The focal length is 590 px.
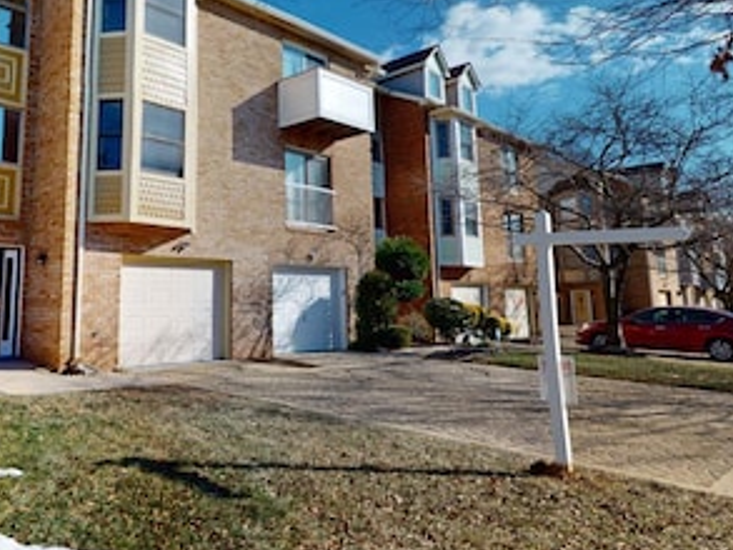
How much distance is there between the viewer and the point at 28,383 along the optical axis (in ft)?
28.9

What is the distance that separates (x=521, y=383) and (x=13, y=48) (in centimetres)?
1229

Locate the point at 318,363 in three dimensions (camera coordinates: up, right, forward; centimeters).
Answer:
(-203, -129, 1428)

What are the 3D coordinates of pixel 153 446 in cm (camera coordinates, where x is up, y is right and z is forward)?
(-166, -211, 563)

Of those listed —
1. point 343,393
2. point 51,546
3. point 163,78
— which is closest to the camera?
point 51,546

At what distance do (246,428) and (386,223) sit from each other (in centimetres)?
1635

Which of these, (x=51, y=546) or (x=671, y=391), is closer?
(x=51, y=546)

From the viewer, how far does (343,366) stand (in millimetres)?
13906

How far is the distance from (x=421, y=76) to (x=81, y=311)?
16.2 m

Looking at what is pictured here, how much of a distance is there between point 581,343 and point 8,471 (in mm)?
20489

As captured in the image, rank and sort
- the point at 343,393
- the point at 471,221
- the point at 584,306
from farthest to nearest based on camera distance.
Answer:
the point at 584,306
the point at 471,221
the point at 343,393

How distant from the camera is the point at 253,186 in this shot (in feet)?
49.3

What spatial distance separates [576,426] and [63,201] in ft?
30.5

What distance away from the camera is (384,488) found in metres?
5.04

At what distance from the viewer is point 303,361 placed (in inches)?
578

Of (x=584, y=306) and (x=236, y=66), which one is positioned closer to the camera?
(x=236, y=66)

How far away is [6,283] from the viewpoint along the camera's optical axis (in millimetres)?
10994

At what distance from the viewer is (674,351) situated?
2097 cm

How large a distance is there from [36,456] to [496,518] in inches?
148

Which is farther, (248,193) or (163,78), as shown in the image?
(248,193)

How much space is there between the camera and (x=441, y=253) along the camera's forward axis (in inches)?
888

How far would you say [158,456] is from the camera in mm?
5318

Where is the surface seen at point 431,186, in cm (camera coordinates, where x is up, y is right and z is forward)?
(330, 204, 2205)
